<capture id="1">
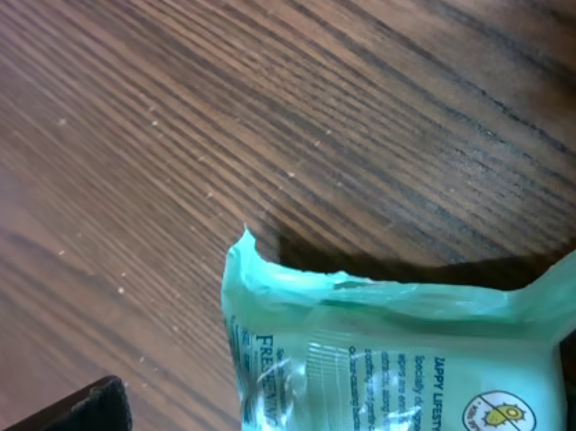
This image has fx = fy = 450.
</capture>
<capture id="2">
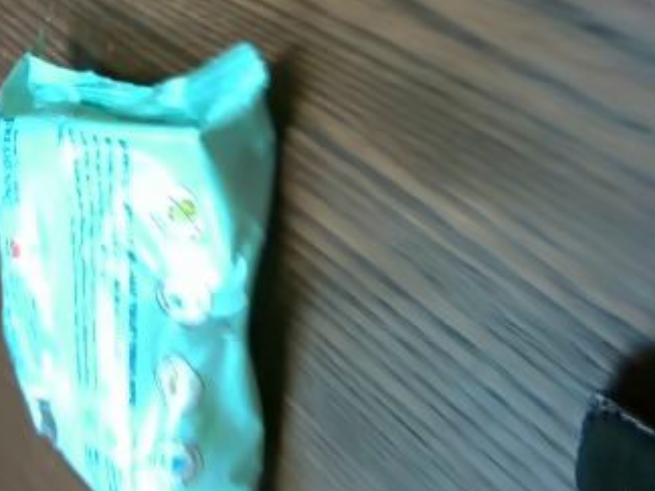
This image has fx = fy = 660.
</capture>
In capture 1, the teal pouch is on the right.
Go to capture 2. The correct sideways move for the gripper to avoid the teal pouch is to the right.
